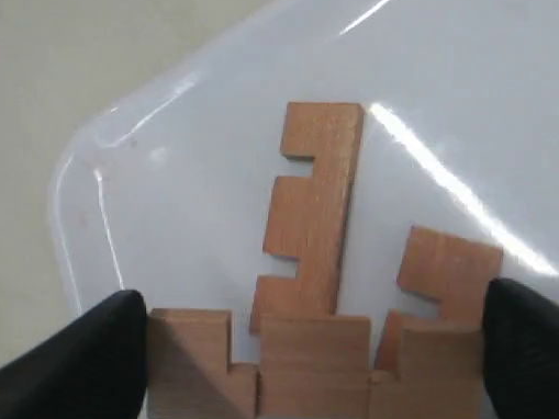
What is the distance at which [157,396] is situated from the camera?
12.0 centimetres

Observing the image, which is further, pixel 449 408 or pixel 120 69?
pixel 120 69

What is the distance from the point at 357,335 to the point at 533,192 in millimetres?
73

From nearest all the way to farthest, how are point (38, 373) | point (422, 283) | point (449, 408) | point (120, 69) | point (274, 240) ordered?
1. point (38, 373)
2. point (449, 408)
3. point (422, 283)
4. point (274, 240)
5. point (120, 69)

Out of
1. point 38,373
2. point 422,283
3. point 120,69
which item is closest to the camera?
point 38,373

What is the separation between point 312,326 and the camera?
4.74 inches

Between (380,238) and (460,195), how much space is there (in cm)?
2.7

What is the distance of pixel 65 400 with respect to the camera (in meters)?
0.086

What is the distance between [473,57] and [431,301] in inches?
3.02

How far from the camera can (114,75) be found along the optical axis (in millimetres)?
221

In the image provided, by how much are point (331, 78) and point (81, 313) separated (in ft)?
0.398

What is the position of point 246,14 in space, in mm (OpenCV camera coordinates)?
(-12, -73, 202)

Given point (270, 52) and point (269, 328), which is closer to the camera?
point (269, 328)

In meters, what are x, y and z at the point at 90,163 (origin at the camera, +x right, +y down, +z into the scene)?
(-0.074, -0.018, 0.214)

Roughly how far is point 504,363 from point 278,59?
0.128 meters

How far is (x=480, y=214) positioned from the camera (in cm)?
15.8

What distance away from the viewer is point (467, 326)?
119mm

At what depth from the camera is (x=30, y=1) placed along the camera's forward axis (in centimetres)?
24.8

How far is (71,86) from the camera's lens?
22.9cm

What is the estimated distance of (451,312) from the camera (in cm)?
15.0

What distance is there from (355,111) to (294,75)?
0.029 meters

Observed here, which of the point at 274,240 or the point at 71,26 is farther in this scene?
the point at 71,26

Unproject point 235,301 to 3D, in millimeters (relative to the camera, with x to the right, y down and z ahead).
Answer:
(-15, 31, 182)
